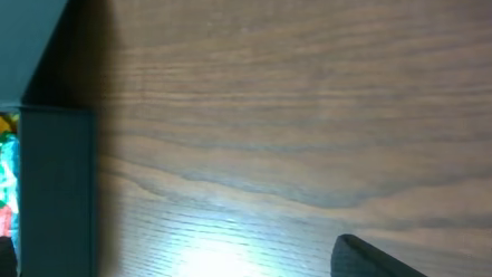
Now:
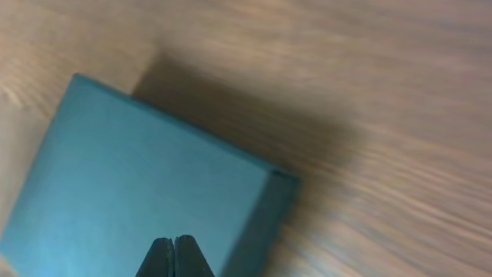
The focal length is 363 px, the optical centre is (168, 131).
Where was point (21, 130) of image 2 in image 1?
out of view
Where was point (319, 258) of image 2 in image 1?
[129, 172]
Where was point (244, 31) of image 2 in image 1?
hidden
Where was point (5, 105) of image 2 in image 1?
out of view
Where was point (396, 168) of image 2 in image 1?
[153, 75]
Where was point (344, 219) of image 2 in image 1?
[134, 132]
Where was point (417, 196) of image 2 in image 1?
[170, 90]
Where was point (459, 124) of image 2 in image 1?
[178, 22]
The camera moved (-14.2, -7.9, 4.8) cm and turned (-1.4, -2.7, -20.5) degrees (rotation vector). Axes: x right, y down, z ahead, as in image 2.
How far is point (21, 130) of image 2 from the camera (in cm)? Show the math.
Same point in image 1: out of view, so can't triangulate
Depth ≈ 49.6 cm
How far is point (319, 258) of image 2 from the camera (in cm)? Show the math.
Same point in image 1: (129, 172)
Lens distortion: small
Corrected for the turn = (129, 172) rotated by (1.4, 2.7, 20.5) degrees = (136, 150)
Disparity in x = 136 - 319 = -183 px
Pixels from centre = 136 - 168 = -32 px
Depth = (focal length × move right - pixels from centre × move ahead) / disparity = (363 × (-14.2) - (-32) × 4.8) / (-183) = (-5154.6 - (-153.6)) / (-183) = -5001 / (-183) = 27.3 cm
